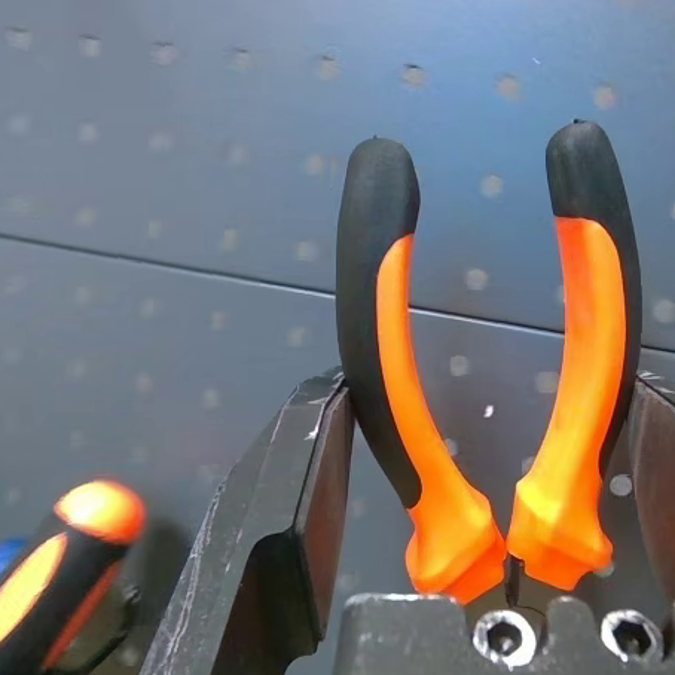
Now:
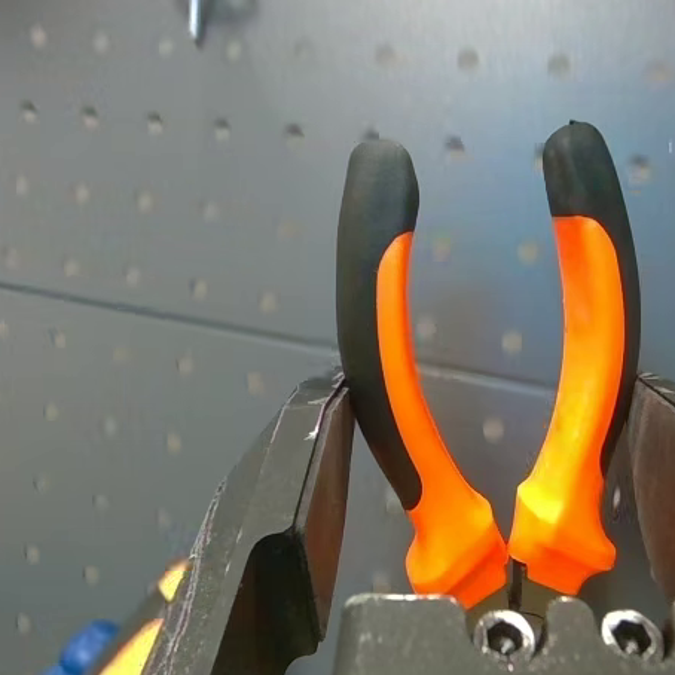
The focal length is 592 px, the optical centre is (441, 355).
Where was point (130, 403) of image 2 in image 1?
[31, 347]
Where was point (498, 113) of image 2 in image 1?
[370, 48]
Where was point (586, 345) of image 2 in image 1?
moved
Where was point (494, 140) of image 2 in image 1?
[366, 76]
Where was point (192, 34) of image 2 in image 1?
out of view
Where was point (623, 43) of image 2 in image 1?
out of view
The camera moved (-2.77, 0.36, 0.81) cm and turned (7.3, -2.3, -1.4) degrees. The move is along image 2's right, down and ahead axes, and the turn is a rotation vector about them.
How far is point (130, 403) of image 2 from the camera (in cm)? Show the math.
Same point in image 1: (31, 347)
Lens distortion: small
Without the rotation = (31, 347) rotated by (-7.3, 2.3, 1.4) degrees = (63, 412)
Parallax in x = 63 - 130 = -67 px
Pixels from centre = 63 - 441 = -378 px
Depth = (focal length * move right - pixels from centre * move ahead) / parallax = (592 * (-2.77) - (-378) * 0.81) / (-67) = (-1639.84 - (-306.18)) / (-67) = -1333.66 / (-67) = 19.9 cm
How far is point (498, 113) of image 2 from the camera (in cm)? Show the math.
Same point in image 1: (370, 48)
Lens distortion: small
Without the rotation = (370, 48) rotated by (-7.3, 2.3, 1.4) degrees = (403, 138)
Parallax in x = 403 - 498 = -95 px
Pixels from centre = 403 - 441 = -38 px
Depth = (focal length * move right - pixels from centre * move ahead) / parallax = (592 * (-2.77) - (-38) * 0.81) / (-95) = (-1639.84 - (-30.78)) / (-95) = -1609.06 / (-95) = 16.9 cm
